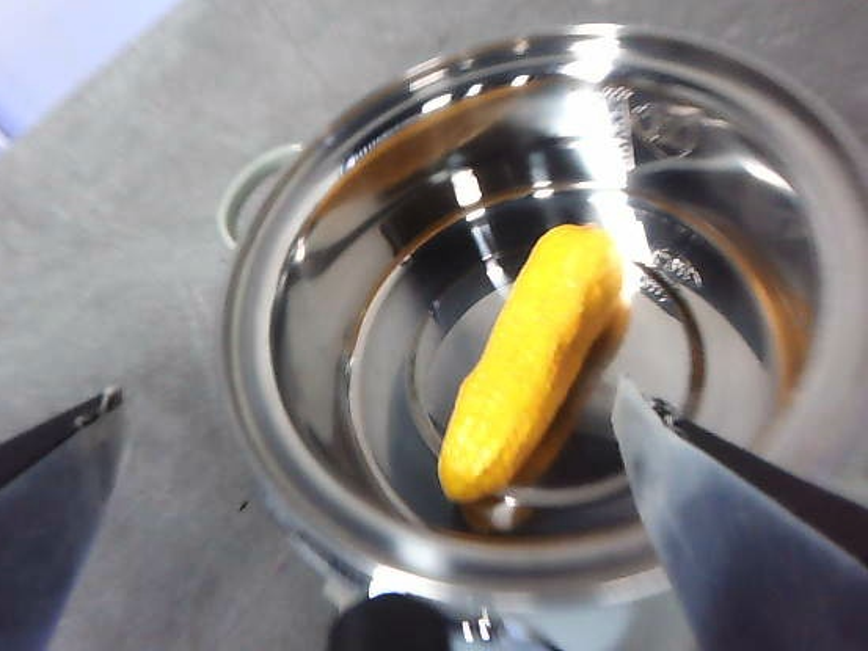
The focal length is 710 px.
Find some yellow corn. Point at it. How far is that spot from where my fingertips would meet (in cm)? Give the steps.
Where the fingertips would meet: pixel (377, 408), depth ≈ 13.4 cm
Yellow corn: pixel (531, 360), depth ≈ 28.0 cm
Ahead = object depth - fingertip depth = 28.0 - 13.4 = 14.6 cm
Right of the fingertips ≈ 6.1 cm
Down from the fingertips ≈ 0.9 cm
Straight-line distance = √(ahead² + right² + down²) = √(14.6² + 6.1² + 0.9²) = 15.8 cm
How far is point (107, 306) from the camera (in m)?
0.519
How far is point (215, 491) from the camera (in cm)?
40.2
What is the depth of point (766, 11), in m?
0.462
